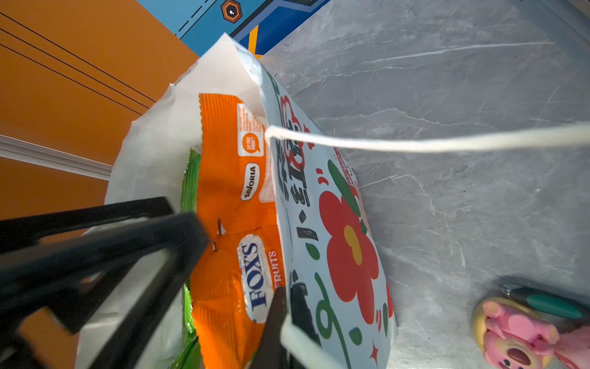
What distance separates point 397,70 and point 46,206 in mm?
1021

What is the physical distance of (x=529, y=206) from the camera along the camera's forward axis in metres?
0.23

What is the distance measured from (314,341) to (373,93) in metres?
0.37

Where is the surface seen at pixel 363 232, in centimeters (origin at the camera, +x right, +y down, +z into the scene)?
(7.1, 4.8, 19.7)

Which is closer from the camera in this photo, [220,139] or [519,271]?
[220,139]

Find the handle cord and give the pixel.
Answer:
(447,140)

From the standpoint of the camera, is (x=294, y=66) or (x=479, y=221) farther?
(x=294, y=66)

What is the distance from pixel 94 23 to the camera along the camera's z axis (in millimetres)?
428

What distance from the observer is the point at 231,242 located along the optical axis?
11.1cm

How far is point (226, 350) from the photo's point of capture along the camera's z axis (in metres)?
0.09

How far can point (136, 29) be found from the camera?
452 mm

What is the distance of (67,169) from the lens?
0.72 metres

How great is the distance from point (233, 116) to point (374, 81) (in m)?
0.33

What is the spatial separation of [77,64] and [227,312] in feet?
2.24

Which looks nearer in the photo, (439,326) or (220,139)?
(220,139)

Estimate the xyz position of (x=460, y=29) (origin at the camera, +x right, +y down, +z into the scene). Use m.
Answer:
(0.258, -0.209, 0.309)

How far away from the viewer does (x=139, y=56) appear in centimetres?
50.2

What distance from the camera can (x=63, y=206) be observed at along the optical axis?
682mm
